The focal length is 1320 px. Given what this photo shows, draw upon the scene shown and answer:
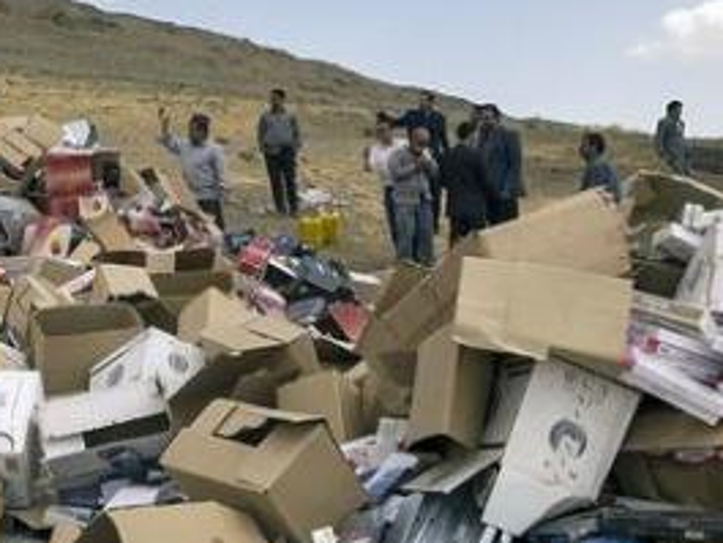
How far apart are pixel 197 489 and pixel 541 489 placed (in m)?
0.95

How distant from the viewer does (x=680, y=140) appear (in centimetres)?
1174

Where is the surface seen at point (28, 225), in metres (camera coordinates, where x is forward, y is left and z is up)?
(6.84, 1.74, 0.24)

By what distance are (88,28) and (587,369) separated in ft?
101

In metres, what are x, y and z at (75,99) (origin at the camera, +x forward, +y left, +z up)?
(19.56, 4.25, 2.55)

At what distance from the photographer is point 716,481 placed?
10.7 ft

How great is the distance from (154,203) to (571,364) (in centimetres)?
471

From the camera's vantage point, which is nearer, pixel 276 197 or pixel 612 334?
pixel 612 334

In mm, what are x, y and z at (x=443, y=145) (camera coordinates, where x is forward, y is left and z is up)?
(11439, -688, 1063)

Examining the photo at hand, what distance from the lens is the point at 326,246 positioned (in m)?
10.3

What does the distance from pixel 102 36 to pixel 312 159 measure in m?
16.8

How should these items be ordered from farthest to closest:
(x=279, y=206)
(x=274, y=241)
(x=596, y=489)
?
(x=279, y=206) > (x=274, y=241) > (x=596, y=489)

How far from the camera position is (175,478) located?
12.2 feet

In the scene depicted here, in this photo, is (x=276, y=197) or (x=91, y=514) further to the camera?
(x=276, y=197)

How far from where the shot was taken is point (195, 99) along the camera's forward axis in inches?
849

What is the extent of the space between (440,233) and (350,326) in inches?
236

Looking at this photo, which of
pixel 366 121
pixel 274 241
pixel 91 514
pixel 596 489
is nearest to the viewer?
pixel 596 489

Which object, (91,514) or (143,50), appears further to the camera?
(143,50)

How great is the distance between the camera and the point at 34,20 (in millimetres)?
32318

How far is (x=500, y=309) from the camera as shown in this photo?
11.5 feet

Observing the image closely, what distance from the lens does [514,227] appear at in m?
4.22

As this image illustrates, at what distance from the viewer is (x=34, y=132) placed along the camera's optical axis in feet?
25.7

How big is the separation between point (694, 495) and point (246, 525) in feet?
3.68
